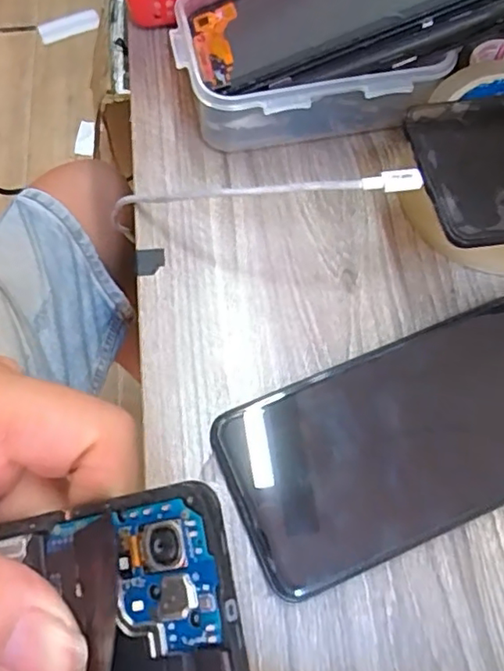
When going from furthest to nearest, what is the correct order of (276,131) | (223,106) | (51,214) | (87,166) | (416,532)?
(87,166)
(51,214)
(276,131)
(223,106)
(416,532)

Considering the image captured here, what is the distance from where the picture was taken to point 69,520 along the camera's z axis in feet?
0.511

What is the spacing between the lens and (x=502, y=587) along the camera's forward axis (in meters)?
0.260

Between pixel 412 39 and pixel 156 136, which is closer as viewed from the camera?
pixel 412 39

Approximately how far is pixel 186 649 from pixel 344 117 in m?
0.278

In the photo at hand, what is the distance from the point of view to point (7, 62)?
4.190 ft

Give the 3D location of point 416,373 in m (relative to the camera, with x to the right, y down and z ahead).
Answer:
(0.072, 0.015, 0.279)

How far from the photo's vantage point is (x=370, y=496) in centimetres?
25.6

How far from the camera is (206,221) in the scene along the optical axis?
0.311 meters

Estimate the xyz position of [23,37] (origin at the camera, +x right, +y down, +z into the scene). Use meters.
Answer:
(-0.553, -0.720, 1.292)

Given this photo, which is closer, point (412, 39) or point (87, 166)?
point (412, 39)

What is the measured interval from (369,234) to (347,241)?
0.013m

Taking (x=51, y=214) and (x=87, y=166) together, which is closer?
(x=51, y=214)

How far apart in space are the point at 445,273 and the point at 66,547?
0.226m

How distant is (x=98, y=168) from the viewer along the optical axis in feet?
1.876

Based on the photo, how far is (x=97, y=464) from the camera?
0.523 feet

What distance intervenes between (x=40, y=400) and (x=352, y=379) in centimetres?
15.2

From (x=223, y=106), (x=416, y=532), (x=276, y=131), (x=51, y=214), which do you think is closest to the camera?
(x=416, y=532)

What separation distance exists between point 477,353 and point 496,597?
9.6 cm

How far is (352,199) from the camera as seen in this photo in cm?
31.5

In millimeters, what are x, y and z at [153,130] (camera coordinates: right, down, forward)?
(-58, -122, 332)

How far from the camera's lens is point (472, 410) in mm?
272

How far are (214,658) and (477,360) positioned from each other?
19.0cm
